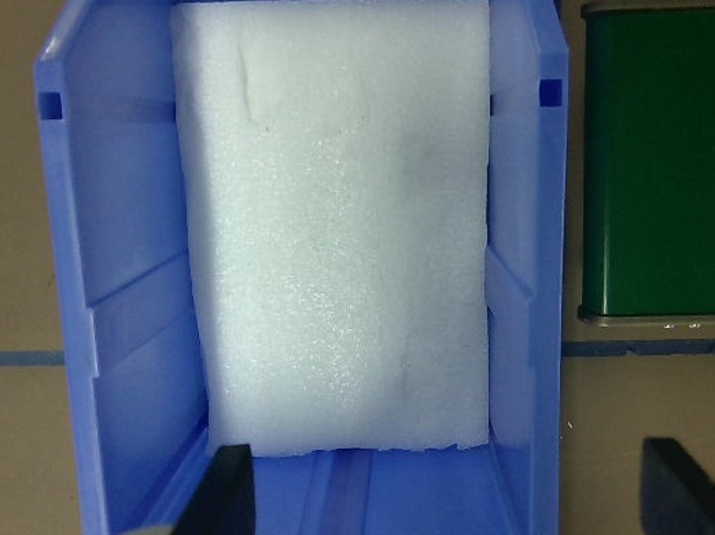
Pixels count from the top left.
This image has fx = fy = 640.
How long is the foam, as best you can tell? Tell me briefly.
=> It measures roughly 252 millimeters.
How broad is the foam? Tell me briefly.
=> Looks like 166 millimeters.
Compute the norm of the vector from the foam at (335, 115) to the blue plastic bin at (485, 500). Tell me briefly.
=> Straight line: 220 millimeters.
